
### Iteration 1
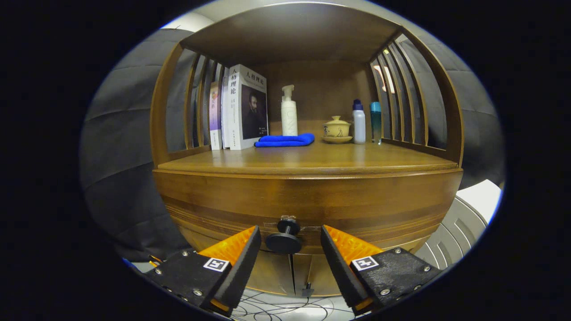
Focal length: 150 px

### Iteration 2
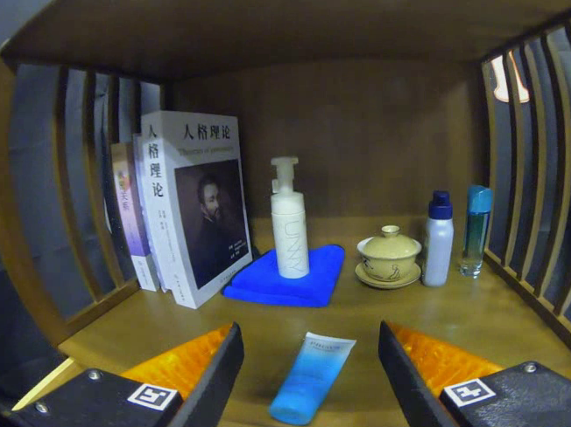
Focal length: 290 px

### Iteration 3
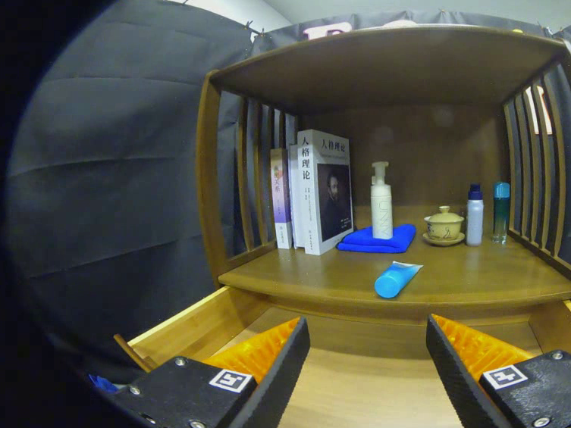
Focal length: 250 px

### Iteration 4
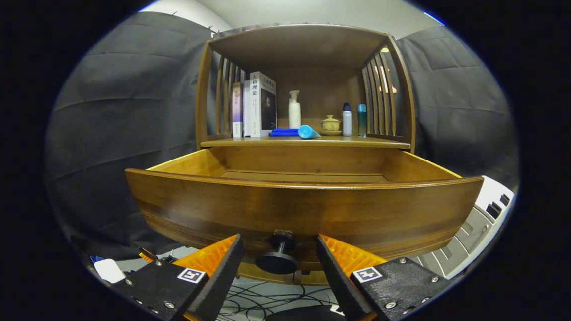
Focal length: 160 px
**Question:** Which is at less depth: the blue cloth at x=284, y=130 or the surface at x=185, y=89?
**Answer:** blue cloth at x=284, y=130

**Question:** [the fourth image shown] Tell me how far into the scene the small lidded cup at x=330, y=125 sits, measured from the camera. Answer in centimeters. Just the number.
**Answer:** 54.1

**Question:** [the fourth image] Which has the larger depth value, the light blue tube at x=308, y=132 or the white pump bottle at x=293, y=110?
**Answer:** white pump bottle

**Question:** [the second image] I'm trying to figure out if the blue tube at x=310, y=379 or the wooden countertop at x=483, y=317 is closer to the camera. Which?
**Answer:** blue tube

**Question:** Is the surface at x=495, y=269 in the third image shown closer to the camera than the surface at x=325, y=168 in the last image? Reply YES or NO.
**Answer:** YES

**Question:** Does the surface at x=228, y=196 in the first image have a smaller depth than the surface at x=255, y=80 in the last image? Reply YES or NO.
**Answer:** YES

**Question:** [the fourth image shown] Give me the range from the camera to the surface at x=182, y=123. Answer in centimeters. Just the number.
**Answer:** 85.4

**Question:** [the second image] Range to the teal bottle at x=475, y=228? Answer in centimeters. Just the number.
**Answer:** 32.1

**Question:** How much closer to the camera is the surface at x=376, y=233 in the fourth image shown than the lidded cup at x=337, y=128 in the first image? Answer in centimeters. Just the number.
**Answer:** 21.1

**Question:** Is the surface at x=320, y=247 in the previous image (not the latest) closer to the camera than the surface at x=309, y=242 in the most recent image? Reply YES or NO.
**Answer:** NO

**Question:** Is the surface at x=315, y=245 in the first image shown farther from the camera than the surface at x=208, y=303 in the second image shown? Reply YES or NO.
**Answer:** NO

